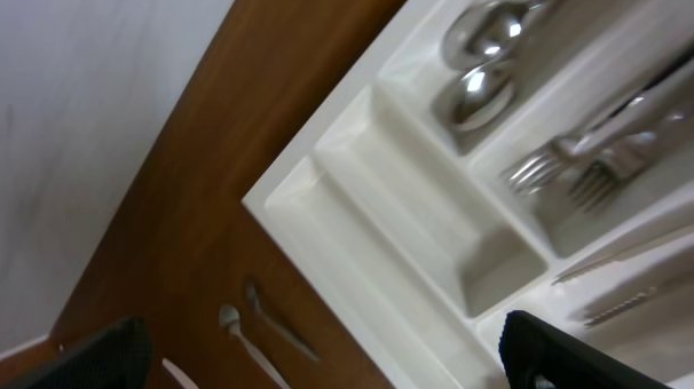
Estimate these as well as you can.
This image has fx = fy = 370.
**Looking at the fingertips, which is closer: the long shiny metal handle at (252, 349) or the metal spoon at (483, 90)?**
Among the long shiny metal handle at (252, 349) and the metal spoon at (483, 90), the end effector's fingertips are closer to the metal spoon.

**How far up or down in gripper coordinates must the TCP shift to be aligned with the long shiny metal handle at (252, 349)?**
In the gripper's frame, the vertical correction needed to align with the long shiny metal handle at (252, 349) is 30.7 cm down.

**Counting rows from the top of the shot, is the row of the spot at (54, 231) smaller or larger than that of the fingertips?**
The row number is smaller for the spot at (54, 231).

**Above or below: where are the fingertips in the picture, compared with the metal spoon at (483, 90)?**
In the picture, the fingertips are below the metal spoon at (483, 90).

